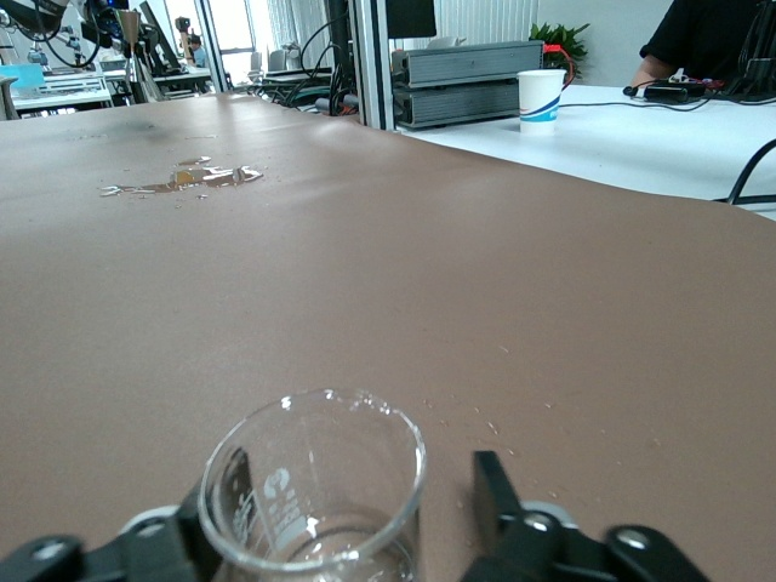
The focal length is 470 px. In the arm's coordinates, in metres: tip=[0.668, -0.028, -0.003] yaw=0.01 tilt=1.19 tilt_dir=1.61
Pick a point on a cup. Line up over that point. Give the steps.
Cup: at (311, 490)
Going straight down, the gripper lands at: (360, 463)
Offset right in the image ~ -0.016 m
Offset up in the image ~ -0.011 m
Image right, in the arm's axes = (cos(yaw), sin(yaw)) = (cos(0.01), sin(0.01)) = (1.000, 0.010)
Image up, in the arm's axes = (-sin(yaw), cos(yaw)) = (-0.010, 1.000)
Move = offset right * image right + offset up * image up = -0.016 * (1.000, 0.010) + (-0.011) * (-0.010, 1.000) = (-0.016, -0.011) m
Goal = tip + move = (0.668, -0.028) + (-0.016, -0.011) = (0.652, -0.039) m
Length of the move = sqrt((-0.016)**2 + (-0.011)**2) = 0.019 m
Lined up already (within 0.02 m)? 0.019 < 0.02, so yes
